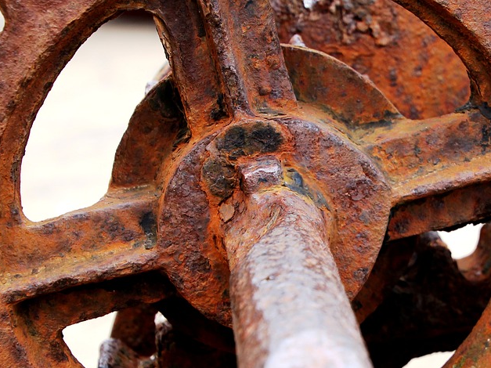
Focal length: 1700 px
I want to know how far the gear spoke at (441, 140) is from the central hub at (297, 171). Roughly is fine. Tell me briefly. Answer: Around 3 in, point to point.
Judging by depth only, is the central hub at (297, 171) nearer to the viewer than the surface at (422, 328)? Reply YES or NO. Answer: YES
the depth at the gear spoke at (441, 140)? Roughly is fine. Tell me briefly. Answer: About 28 in.
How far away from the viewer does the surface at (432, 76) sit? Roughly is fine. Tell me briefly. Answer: 32 in, roughly.
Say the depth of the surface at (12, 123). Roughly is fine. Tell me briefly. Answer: 26 in.
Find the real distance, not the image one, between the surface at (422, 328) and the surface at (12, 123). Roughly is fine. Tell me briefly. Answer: Roughly 10 in in a straight line.
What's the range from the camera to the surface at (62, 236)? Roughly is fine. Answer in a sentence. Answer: I'd estimate 27 in.
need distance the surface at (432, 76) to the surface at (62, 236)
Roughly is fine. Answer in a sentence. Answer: They're about 8 in apart.
